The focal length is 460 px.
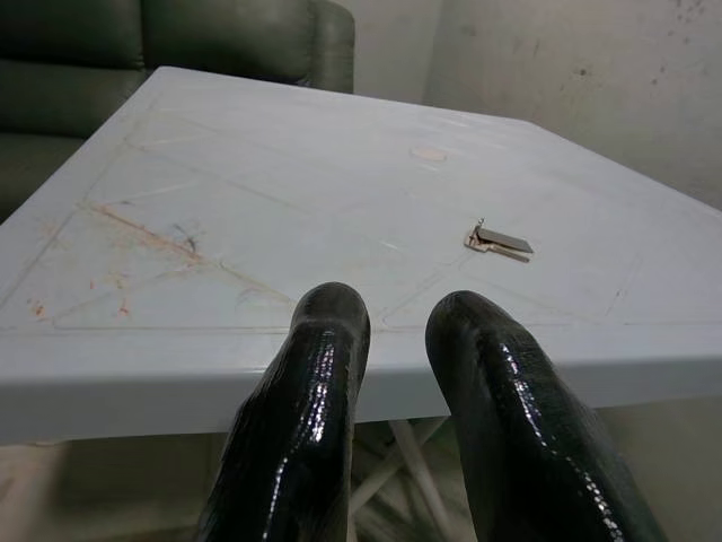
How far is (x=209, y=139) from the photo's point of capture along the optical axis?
1.687ft

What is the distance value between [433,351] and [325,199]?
0.33 m

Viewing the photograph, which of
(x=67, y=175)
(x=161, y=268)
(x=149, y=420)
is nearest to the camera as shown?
(x=149, y=420)

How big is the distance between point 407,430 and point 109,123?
51.2 cm

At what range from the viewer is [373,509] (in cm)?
92.0

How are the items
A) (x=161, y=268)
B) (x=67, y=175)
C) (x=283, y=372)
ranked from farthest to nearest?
(x=67, y=175) → (x=161, y=268) → (x=283, y=372)

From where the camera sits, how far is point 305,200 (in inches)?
16.03

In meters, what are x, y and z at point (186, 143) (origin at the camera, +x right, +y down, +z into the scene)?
(-0.191, -0.137, 0.489)

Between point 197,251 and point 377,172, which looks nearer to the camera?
point 197,251

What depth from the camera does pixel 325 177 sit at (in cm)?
46.6

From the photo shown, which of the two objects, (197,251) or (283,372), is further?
(197,251)

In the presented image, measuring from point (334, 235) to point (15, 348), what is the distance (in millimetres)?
211

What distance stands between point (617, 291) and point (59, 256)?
0.39 meters

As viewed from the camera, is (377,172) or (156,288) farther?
(377,172)

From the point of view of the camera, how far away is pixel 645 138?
2.948 feet

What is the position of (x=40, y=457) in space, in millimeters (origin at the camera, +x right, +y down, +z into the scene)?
(-639, 364, 898)

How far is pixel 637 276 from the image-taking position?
1.268ft

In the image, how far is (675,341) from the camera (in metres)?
0.31

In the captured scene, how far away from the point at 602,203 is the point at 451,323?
0.55 metres

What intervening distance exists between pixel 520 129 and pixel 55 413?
894 mm

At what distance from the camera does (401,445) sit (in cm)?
61.3

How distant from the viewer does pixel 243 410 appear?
0.07m

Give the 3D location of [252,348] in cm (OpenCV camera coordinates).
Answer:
(-5.8, 3.9, 23.4)
